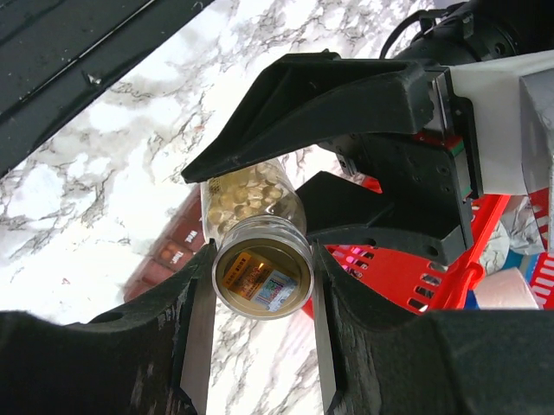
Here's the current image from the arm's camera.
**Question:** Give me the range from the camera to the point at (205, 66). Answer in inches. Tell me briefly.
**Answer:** Depth: 15.5 inches.

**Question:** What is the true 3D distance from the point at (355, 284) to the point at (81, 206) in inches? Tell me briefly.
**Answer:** approx 13.4 inches

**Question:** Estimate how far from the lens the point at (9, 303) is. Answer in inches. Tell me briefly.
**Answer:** About 13.0 inches from the camera.

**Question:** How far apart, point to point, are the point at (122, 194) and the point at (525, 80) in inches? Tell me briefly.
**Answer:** Straight line: 14.3 inches.

